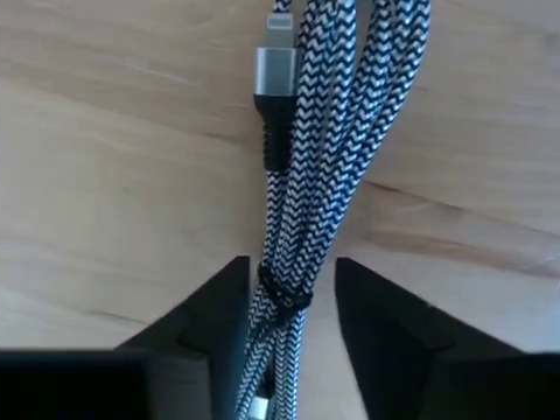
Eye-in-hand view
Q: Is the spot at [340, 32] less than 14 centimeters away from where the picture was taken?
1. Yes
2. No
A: 1
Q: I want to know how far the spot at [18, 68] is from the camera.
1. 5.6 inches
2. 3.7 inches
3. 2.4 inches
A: 2
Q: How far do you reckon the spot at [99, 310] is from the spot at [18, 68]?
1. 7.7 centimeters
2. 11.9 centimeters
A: 1
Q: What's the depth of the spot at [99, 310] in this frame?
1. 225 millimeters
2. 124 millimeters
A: 2
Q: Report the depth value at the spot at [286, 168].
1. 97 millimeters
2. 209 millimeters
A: 1
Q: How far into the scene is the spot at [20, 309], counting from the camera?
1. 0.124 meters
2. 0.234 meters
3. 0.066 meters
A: 1
